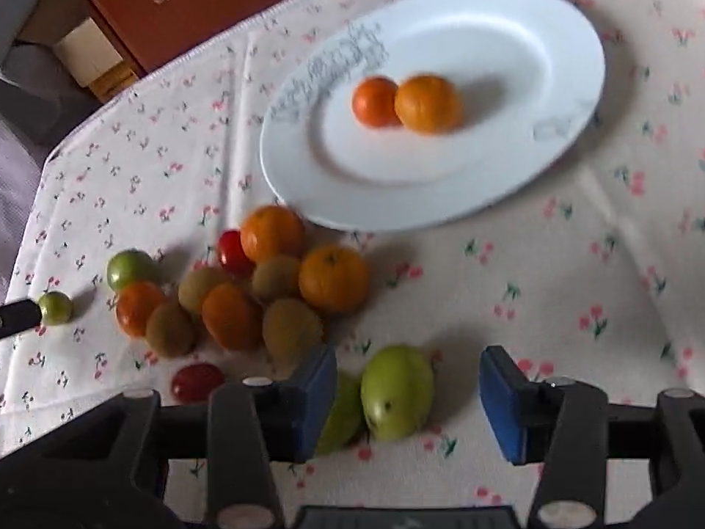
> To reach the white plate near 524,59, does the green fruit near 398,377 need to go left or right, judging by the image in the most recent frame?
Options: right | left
right
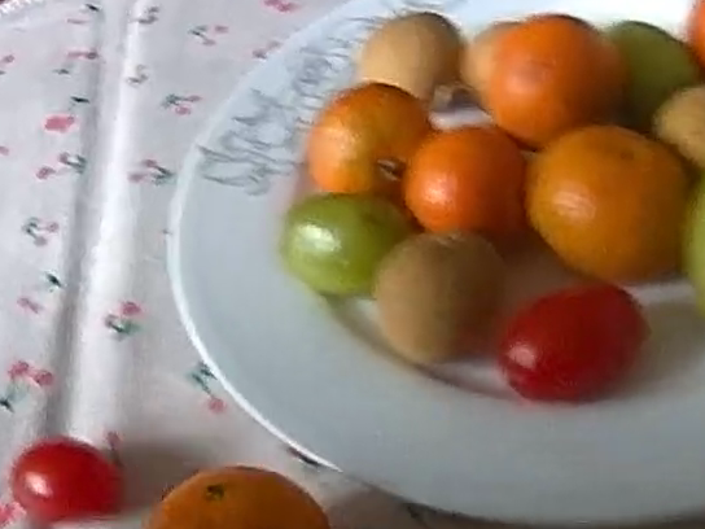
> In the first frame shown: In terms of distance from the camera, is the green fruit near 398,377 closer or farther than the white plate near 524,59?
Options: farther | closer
closer
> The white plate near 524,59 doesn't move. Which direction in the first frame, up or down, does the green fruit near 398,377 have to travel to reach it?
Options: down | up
up
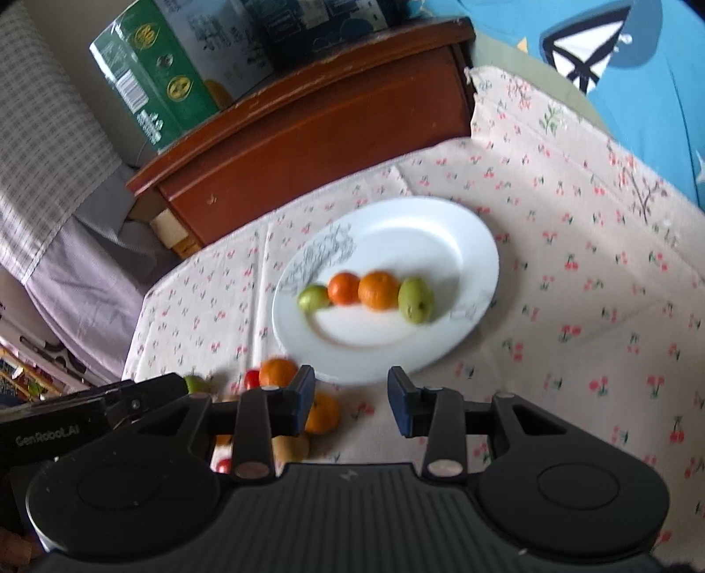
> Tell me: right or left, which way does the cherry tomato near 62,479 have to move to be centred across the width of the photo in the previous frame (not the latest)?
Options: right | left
right
